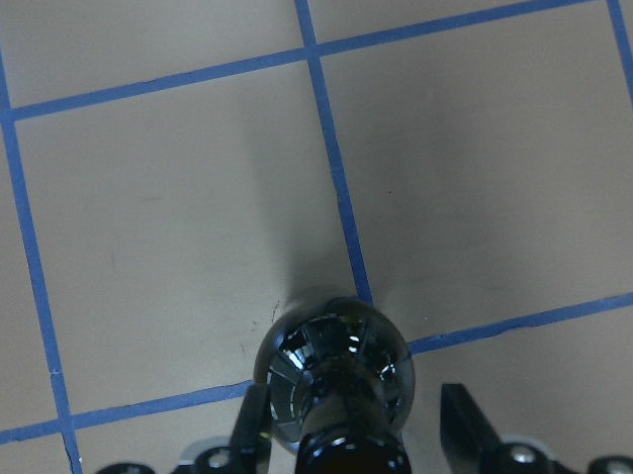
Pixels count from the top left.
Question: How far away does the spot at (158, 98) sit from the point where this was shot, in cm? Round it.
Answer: 36

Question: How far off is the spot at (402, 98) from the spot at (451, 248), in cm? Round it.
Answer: 12

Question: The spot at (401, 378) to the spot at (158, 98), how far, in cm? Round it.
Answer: 28

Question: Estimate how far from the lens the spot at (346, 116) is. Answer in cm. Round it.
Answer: 36

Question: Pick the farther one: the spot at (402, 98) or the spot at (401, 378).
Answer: spot at (402, 98)

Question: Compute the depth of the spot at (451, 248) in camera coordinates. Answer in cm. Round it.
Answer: 36

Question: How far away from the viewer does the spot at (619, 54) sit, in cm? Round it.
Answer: 37

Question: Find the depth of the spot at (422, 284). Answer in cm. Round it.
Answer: 36

